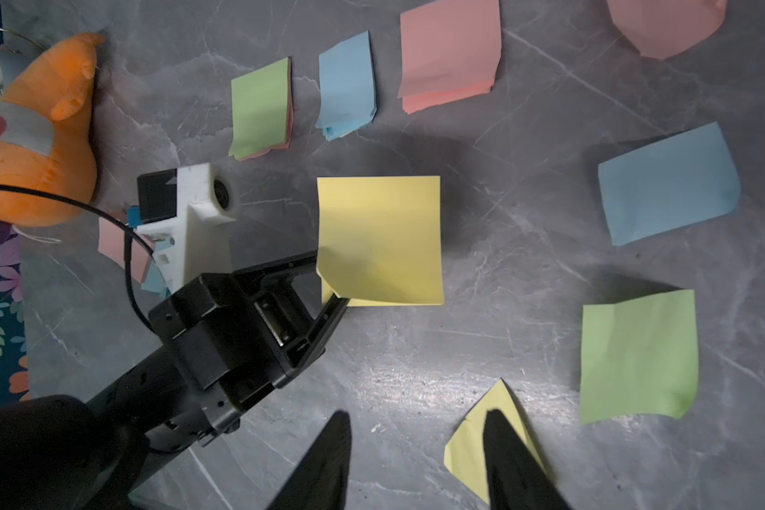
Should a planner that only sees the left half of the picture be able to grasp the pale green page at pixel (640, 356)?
No.
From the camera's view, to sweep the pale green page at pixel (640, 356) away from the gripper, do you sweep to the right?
Yes.
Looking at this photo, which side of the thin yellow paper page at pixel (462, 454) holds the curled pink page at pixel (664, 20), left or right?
Right.
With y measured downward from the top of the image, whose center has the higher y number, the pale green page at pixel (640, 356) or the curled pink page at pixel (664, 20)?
The pale green page.
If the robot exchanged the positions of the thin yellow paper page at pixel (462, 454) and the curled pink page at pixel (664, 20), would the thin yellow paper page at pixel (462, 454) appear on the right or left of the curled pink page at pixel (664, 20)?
Right.
